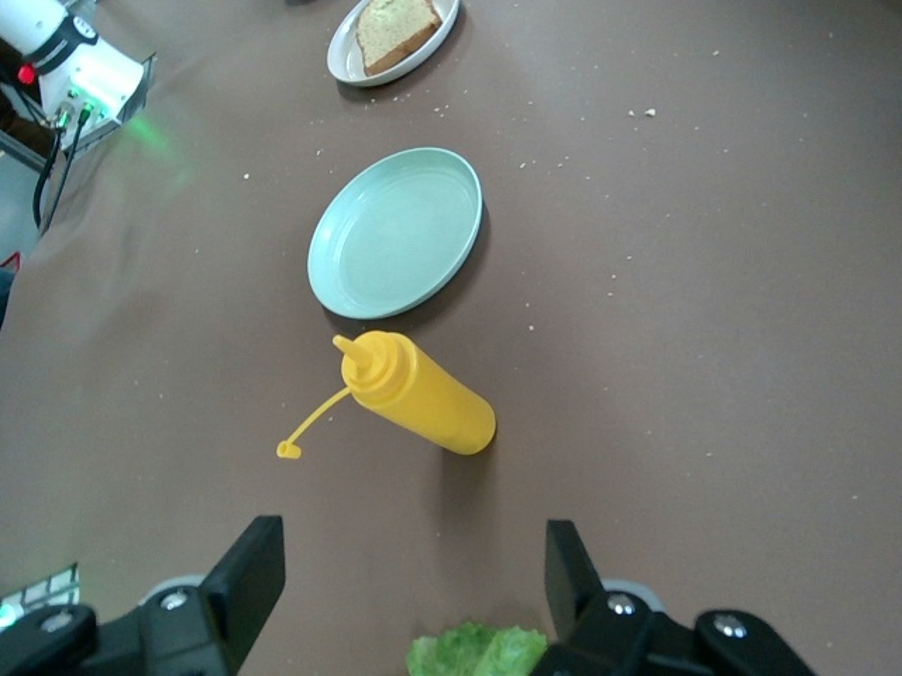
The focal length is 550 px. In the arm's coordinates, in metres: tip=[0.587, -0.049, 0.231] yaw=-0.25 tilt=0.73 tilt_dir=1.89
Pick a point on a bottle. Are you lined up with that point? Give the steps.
Bottle: at (392, 379)
Going straight down, the gripper lands at: (595, 580)
Offset right in the picture: about -0.069 m
Offset up in the picture: about 0.102 m
Picture right, in the arm's axes = (cos(yaw), sin(yaw)) = (cos(-0.25), sin(-0.25)) = (0.969, -0.247)
Picture up, in the arm's axes = (-sin(yaw), cos(yaw)) = (0.247, 0.969)
Move = offset right * picture right + offset up * picture up = -0.069 * (0.969, -0.247) + 0.102 * (0.247, 0.969) = (-0.042, 0.116) m
Target = tip + move = (0.587, -0.049) + (-0.042, 0.116) = (0.545, 0.067) m
Distance to move = sqrt((-0.042)^2 + 0.116^2) = 0.123 m
Lined up (within 0.02 m)? 0.123 >= 0.02, so no
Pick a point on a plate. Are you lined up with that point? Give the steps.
Plate: at (399, 228)
Going straight down, the gripper lands at: (595, 580)
Offset right in the picture: about -0.154 m
Offset up in the picture: about 0.340 m
Picture right, in the arm's axes = (cos(yaw), sin(yaw)) = (cos(-0.25), sin(-0.25)) = (0.969, -0.247)
Picture up, in the arm's axes = (-sin(yaw), cos(yaw)) = (0.247, 0.969)
Move = offset right * picture right + offset up * picture up = -0.154 * (0.969, -0.247) + 0.340 * (0.247, 0.969) = (-0.065, 0.367) m
Target = tip + move = (0.587, -0.049) + (-0.065, 0.367) = (0.522, 0.318) m
Distance to move = sqrt((-0.065)^2 + 0.367^2) = 0.373 m
Lined up (within 0.02 m)? 0.373 >= 0.02, so no
